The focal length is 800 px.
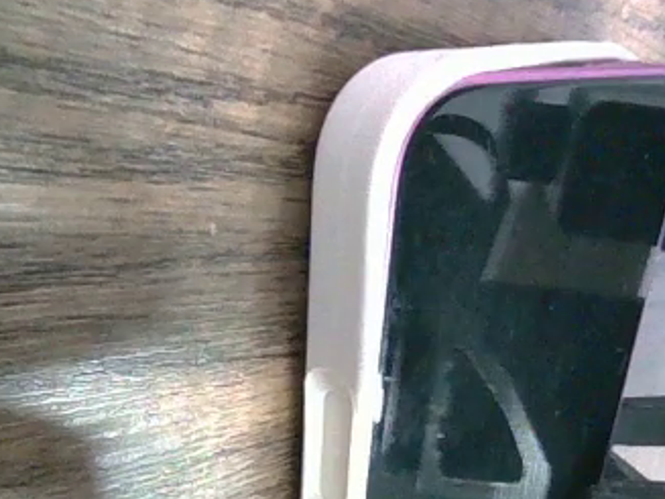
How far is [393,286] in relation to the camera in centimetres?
10.2

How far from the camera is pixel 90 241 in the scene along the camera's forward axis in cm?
8.5

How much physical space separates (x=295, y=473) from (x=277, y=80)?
60 millimetres

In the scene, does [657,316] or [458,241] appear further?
[657,316]

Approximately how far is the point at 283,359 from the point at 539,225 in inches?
1.69

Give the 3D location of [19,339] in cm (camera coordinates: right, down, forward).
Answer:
(-3.2, 0.9, 8.2)

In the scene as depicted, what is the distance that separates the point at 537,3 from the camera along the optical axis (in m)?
0.131

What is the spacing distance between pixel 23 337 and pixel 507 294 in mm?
68

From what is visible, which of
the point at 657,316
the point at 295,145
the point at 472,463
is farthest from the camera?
the point at 657,316

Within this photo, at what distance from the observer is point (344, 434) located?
10.8 centimetres

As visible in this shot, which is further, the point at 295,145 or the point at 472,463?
the point at 472,463

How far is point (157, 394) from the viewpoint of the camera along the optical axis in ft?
0.321

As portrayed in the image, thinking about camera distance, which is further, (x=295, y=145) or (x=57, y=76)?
(x=295, y=145)

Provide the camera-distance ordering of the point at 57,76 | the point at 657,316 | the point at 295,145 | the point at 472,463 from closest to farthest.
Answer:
the point at 57,76
the point at 295,145
the point at 472,463
the point at 657,316

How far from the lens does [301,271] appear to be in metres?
0.110

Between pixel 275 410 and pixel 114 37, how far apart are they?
2.24 inches

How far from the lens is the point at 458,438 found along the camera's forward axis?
4.83 inches

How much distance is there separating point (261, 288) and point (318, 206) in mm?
13

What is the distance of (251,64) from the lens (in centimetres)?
9.3

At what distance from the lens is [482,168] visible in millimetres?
107

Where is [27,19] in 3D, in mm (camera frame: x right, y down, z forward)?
(-27, -20, 74)

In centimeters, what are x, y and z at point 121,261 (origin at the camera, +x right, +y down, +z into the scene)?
(-2.3, 0.1, 8.9)

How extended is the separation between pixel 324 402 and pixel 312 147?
1.35 inches
